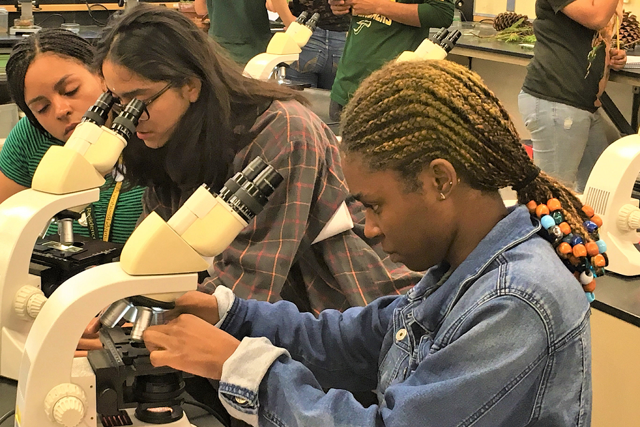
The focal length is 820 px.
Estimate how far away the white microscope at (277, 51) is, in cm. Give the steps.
Endpoints: (317, 12), (254, 78)
Physical size ≈ 28.9 cm
Size in the image = √((317 − 254)² + (78 − 12)²) = 91 px
Distance from the camera = focal length × physical size ÷ size in the image = 820 × 28.9 ÷ 91 = 260.4 cm
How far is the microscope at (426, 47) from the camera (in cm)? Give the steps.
Endpoints: (404, 61), (455, 30)
Physical size ≈ 17.3 cm
Size in the image = √((455 − 404)² + (61 − 30)²) = 60 px
Distance from the camera = focal length × physical size ÷ size in the image = 820 × 17.3 ÷ 60 = 236.4 cm
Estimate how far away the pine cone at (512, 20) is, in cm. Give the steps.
Endpoints: (493, 25), (527, 16)
Physical size ≈ 21.6 cm
Size in the image = √((527 − 493)² + (25 − 16)²) = 35 px
Distance from the camera = focal length × physical size ÷ size in the image = 820 × 21.6 ÷ 35 = 506.1 cm
